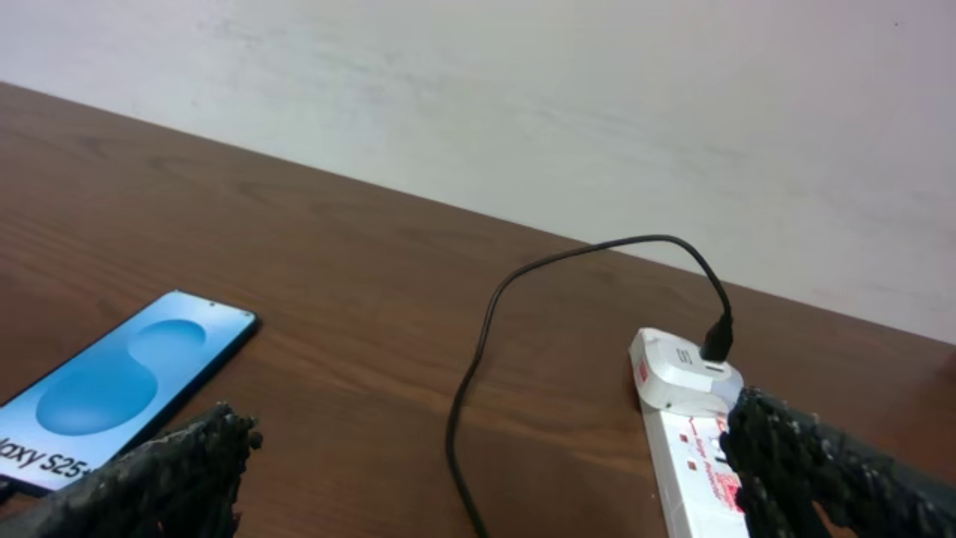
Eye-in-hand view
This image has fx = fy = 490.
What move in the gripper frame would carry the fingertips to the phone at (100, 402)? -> left: 21.1 centimetres, down: 11.1 centimetres, forward: 14.0 centimetres
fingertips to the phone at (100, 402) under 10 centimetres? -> no
